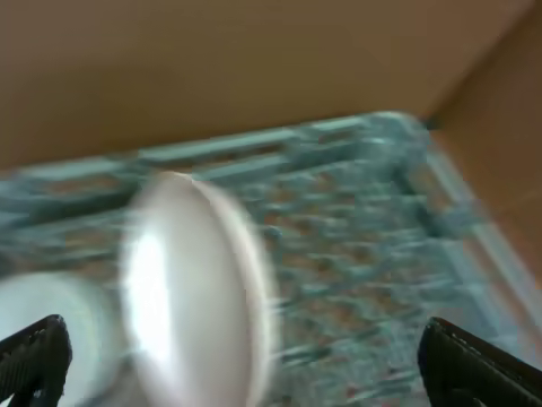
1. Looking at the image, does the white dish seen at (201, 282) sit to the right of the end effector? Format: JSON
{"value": false}
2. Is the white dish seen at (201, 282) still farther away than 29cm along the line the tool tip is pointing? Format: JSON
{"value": false}
